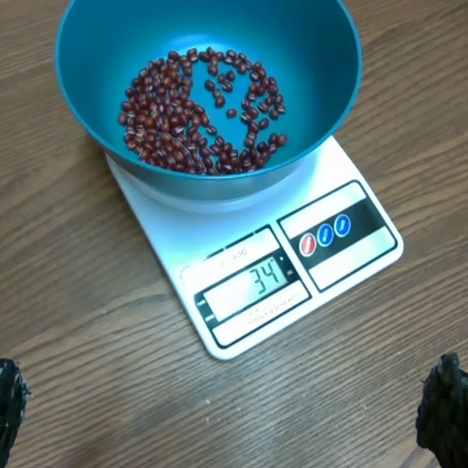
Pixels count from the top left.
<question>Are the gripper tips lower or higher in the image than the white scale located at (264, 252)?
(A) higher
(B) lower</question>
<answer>B</answer>
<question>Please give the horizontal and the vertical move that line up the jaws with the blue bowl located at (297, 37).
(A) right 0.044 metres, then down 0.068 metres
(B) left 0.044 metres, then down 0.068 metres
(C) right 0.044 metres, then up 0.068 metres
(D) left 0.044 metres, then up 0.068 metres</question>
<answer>C</answer>
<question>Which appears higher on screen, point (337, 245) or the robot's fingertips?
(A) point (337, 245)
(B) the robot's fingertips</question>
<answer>A</answer>
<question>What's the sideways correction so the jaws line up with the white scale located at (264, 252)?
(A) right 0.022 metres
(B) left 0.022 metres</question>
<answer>A</answer>
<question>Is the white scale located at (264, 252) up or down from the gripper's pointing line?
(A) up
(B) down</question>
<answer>B</answer>
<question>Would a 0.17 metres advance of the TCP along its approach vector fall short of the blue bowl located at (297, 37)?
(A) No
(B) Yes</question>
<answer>B</answer>
